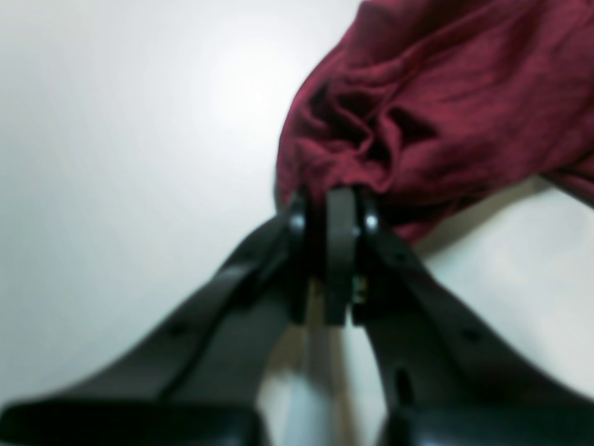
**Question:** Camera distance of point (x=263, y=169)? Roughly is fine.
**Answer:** 6 inches.

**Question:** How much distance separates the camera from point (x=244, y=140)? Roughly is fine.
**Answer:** 6 inches.

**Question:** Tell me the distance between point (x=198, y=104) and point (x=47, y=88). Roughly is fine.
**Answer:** 2 inches.

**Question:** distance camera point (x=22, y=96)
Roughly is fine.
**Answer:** 5 inches.

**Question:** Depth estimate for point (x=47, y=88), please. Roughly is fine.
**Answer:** 5 inches.

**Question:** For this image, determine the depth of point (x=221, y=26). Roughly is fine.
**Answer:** 6 inches.

